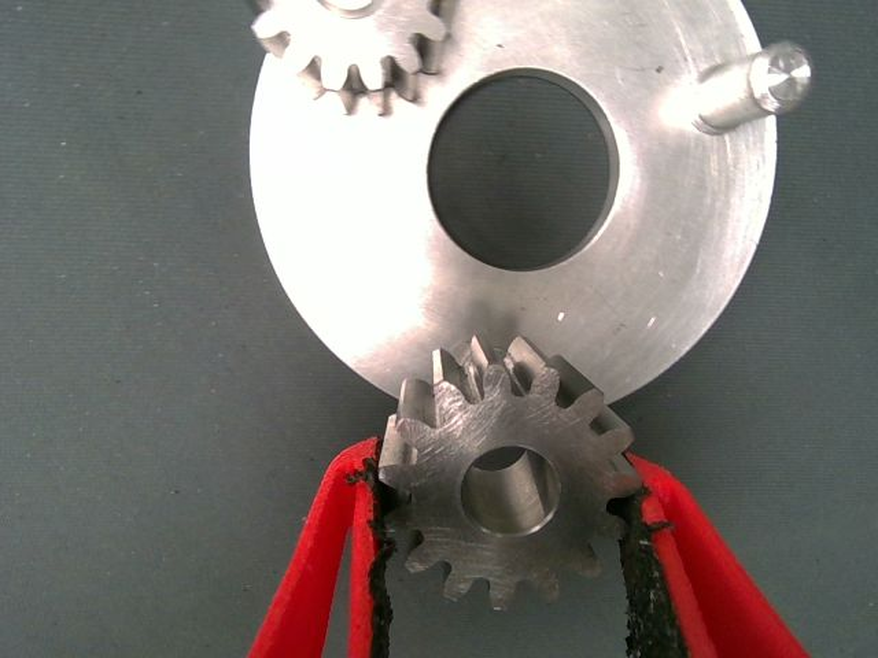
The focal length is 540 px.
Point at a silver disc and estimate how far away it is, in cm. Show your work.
Pixel: (371, 267)
Endpoints: (255, 200), (768, 200)
Span in the image = 768 - 255 = 513 px
Physical span ≈ 13.5 cm
Distance from the camera = focal length × physical span / span in the image = 540 × 13.5 / 513 = 14.2 cm
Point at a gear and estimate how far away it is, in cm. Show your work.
Pixel: (513, 513)
Endpoints: (390, 418), (619, 537)
Span in the image = √((619 - 390)² + (537 - 418)²) = 258 px
Physical span ≈ 4.1 cm
Distance from the camera = focal length × physical span / span in the image = 540 × 4.1 / 258 = 8.6 cm
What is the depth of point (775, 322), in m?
0.160
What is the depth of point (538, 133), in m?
0.141
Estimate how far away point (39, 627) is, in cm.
15.6
